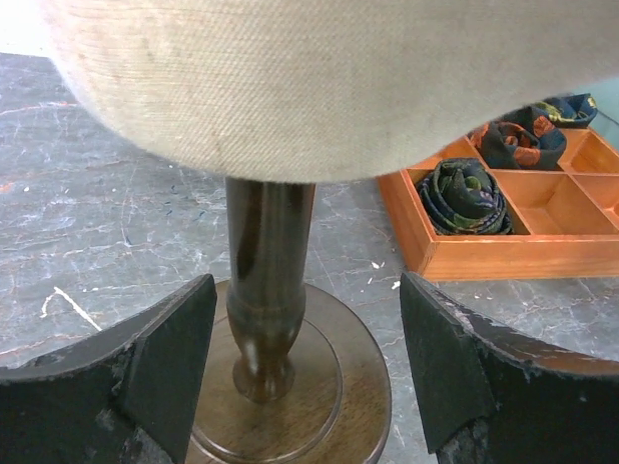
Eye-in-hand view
Operator: If I'm looking through this camera, how far away is the spot at pixel (239, 156) in millimetres? Just the number.
Robot: 63
Operator: Quick one: depth of the spot at pixel (581, 190) in millimetres? Just the number.
Robot: 352
Operator: In this picture, how far from the camera is the spot at pixel (505, 388) in millimetres? Just the number.
Robot: 70
Operator: Camera-to-spot at pixel (453, 216) range in millimetres? Just the number.
Robot: 295
Operator: Is the separation between the spot at pixel (92, 390) and the camera under 100 millimeters? (yes/no)
Robot: yes
